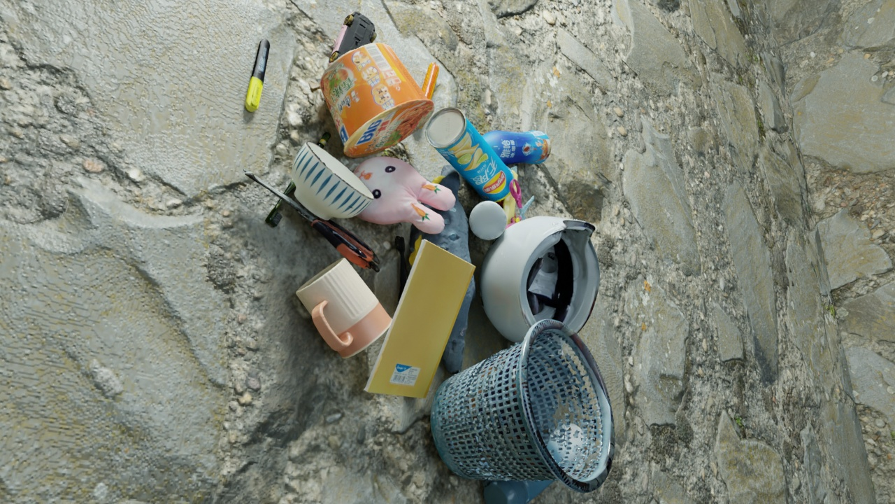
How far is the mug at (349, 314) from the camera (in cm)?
82.2
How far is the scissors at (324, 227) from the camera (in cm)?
84.6
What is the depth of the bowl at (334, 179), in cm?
86.0
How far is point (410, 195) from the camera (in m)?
0.91
